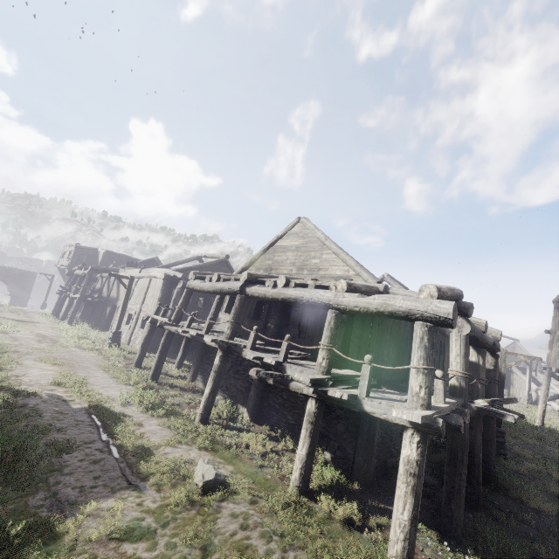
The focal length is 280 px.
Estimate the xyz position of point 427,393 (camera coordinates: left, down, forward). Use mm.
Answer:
(-2967, 2284, 5602)

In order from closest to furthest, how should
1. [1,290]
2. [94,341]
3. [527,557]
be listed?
[527,557], [94,341], [1,290]

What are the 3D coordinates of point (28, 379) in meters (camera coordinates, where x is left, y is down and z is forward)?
(8.74, 3.48, 9.73)

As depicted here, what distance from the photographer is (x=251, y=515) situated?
5387 millimetres

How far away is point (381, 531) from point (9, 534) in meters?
6.67

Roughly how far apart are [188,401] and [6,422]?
581cm

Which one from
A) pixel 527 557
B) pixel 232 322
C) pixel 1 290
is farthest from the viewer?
pixel 1 290

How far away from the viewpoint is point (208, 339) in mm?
9680

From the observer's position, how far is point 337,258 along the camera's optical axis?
11.1 m

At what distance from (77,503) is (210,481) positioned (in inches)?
90.9

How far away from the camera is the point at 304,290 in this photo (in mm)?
8797

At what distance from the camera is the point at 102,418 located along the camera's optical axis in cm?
818

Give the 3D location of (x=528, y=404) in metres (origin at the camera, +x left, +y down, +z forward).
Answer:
(-25.30, 12.72, 28.36)

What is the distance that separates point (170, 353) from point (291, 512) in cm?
1587

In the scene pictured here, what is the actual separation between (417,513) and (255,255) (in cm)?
1182

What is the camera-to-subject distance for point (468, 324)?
7.64 meters

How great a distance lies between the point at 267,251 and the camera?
47.3 ft

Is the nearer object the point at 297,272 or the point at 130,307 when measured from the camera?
the point at 297,272

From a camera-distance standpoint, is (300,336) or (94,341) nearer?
(300,336)

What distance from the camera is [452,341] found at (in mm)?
7609

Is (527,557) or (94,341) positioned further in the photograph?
(94,341)

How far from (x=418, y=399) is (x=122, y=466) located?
255 inches

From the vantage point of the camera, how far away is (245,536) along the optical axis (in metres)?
4.86
